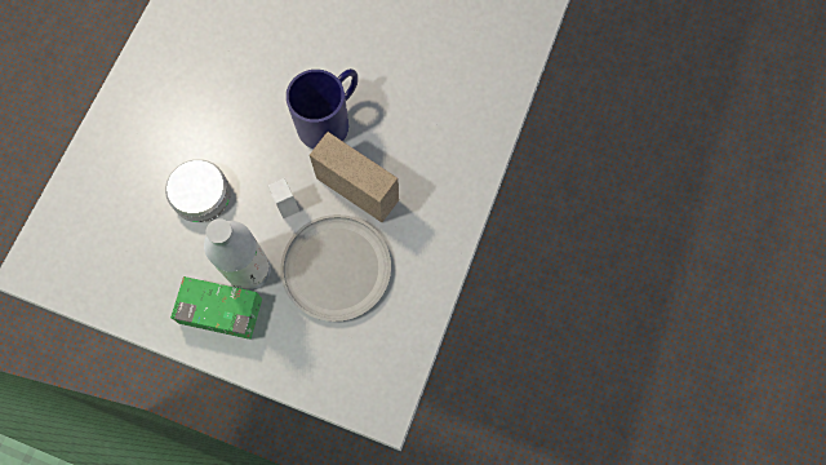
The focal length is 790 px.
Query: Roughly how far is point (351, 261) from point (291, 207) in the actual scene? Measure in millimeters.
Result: 112mm
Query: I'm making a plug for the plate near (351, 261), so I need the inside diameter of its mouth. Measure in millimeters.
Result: 144mm
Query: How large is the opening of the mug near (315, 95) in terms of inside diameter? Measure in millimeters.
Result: 72mm
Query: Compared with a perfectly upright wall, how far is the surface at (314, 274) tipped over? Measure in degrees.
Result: 90 degrees
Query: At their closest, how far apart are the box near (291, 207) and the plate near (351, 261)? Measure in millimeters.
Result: 25mm
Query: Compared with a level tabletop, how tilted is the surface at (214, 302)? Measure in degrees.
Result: 0 degrees
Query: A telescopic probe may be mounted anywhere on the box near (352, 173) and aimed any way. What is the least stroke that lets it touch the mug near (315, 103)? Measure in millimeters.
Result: 11mm
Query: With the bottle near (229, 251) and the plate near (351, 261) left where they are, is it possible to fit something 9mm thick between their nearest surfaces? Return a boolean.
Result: true
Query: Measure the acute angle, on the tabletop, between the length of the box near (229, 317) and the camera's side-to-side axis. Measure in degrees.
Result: 12 degrees
